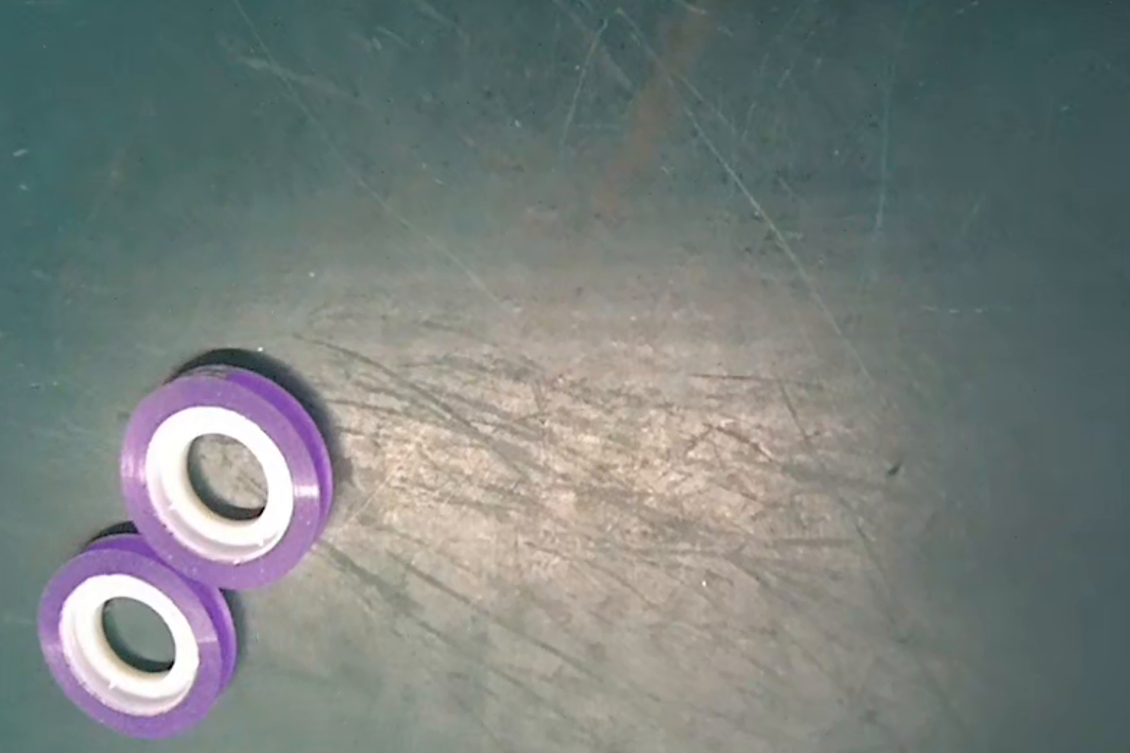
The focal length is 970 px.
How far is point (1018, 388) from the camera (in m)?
0.215
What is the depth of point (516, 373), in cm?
23.2
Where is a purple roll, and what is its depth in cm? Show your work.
Location: (230, 403)
Opposite edges: (139, 407), (313, 544)
Size in pixels = sqrt((313 - 139)^2 + (544 - 407)^2) = 221 px
True size ≈ 5.3 cm
Depth = focal length * true size / size in pixels = 970 * 5.3 / 221 = 23.3 cm
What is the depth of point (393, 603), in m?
0.252
